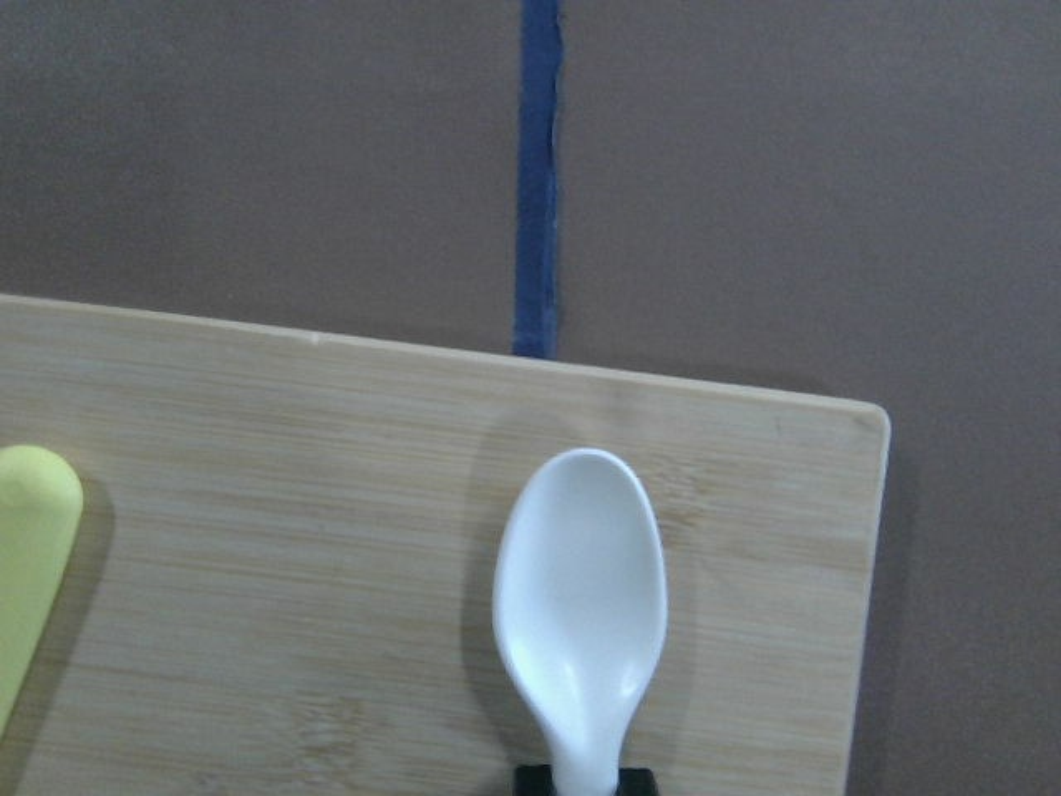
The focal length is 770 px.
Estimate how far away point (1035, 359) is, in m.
0.180
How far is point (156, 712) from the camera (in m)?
0.169
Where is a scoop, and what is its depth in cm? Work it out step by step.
Location: (581, 579)
Edge pixels: (494, 621), (665, 621)
Size in pixels = 665 - 494 = 171 px
Physical size ≈ 3.4 cm
Distance = focal length · physical size / size in pixels = 770 · 3.4 / 171 = 15.3 cm
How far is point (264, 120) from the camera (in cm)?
18.2
